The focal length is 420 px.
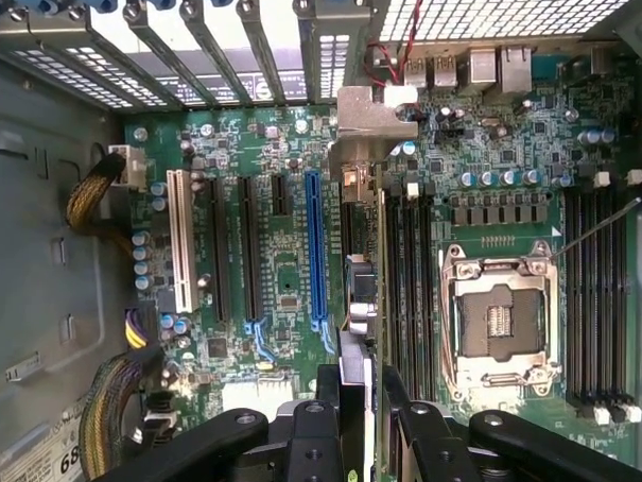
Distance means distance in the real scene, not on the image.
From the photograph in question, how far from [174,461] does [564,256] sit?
0.852 ft

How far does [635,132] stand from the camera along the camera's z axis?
0.26 m

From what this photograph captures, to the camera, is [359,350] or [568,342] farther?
[568,342]

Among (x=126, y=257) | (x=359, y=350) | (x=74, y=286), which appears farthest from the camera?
(x=126, y=257)

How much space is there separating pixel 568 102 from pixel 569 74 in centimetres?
1.6

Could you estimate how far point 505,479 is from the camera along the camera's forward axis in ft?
0.32

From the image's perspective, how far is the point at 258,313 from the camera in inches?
10.24

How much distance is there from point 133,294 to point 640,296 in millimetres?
325

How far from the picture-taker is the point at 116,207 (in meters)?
0.25

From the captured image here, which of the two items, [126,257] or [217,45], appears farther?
[126,257]

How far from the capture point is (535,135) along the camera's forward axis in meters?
0.26

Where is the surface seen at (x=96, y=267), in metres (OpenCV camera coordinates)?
(-0.126, 0.015, 0.235)

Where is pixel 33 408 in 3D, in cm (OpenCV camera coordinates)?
(-12.5, 7.3, 18.1)

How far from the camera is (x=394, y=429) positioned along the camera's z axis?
0.401ft

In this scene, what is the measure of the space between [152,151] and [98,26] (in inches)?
4.36

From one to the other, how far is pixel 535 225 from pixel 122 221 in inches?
10.07

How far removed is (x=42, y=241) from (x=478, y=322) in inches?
9.60

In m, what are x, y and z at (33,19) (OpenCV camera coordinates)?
(-0.102, -0.078, 0.150)

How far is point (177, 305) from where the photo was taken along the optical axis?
0.25 metres

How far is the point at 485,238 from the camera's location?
0.861 feet

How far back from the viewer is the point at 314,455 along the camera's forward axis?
0.290 ft

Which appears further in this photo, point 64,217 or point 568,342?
point 568,342

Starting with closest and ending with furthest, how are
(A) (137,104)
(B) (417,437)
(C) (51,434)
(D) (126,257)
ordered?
(B) (417,437) < (C) (51,434) < (A) (137,104) < (D) (126,257)
